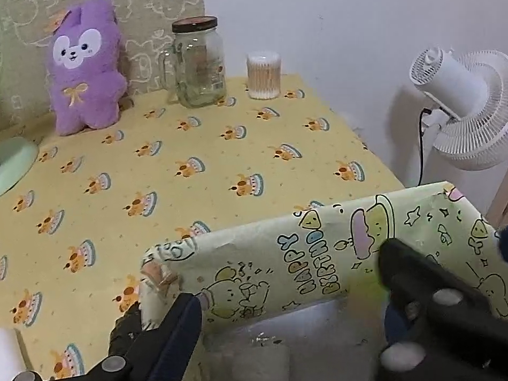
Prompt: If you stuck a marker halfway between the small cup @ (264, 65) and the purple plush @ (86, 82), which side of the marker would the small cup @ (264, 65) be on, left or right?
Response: Right.

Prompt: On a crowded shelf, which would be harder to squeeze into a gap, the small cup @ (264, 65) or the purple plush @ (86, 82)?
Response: The purple plush.

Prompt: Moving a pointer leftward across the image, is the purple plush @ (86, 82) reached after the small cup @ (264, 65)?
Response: Yes.

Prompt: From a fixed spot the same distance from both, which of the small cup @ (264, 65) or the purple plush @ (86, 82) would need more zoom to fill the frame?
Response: The small cup.

